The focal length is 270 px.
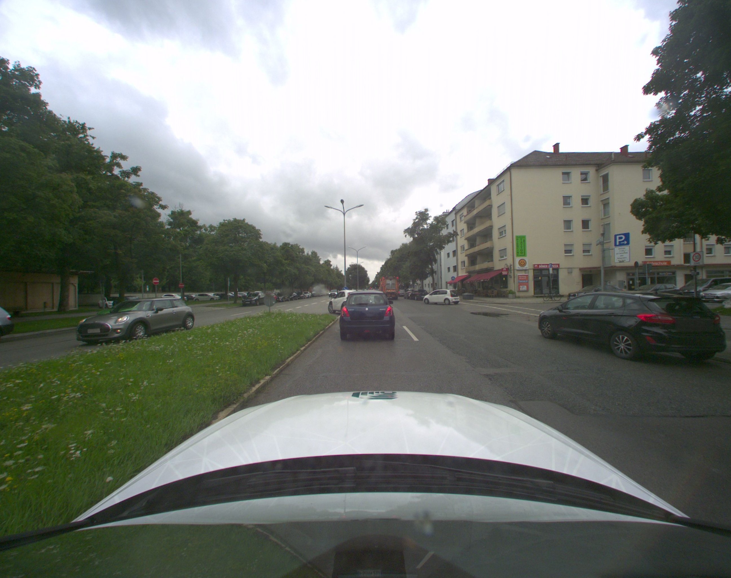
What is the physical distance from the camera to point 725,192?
9.24 meters

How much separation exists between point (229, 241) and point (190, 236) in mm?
12101

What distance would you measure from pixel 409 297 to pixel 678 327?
35.6 m

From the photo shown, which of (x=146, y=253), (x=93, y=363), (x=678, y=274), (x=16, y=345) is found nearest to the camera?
(x=93, y=363)

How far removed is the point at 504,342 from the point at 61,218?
19707 millimetres

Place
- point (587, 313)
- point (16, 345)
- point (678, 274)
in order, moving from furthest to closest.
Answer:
point (678, 274) → point (16, 345) → point (587, 313)

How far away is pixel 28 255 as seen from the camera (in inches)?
641

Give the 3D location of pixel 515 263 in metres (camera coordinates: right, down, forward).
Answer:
(16.37, -2.62, 30.90)

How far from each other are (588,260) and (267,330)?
118ft

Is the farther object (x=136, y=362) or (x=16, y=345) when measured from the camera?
(x=16, y=345)

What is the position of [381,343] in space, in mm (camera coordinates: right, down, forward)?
(328, 1581, 7826)

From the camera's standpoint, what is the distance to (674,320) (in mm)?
5372

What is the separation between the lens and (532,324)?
11.6m

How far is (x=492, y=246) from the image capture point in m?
39.1

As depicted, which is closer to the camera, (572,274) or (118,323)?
(118,323)

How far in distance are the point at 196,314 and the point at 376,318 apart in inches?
351

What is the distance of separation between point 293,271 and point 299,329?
45897 millimetres

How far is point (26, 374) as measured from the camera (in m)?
4.44

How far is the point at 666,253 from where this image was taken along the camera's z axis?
29414 millimetres

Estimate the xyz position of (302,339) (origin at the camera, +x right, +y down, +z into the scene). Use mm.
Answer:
(-1818, 1380, 7278)

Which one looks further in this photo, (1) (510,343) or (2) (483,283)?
(2) (483,283)

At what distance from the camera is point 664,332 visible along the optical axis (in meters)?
5.34

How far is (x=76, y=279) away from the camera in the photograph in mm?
27482
